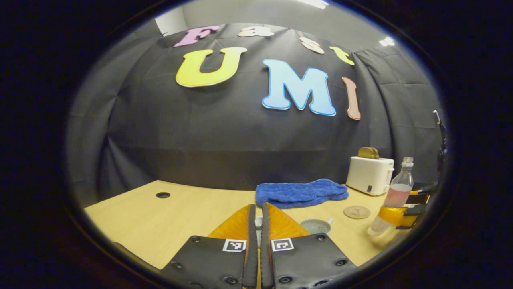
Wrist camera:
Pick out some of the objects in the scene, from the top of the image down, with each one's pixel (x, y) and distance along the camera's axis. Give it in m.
1. yellow letter U: [188, 74], 0.447 m
2. blue letter M: [281, 75], 0.519 m
3. blue towel: [285, 195], 0.404 m

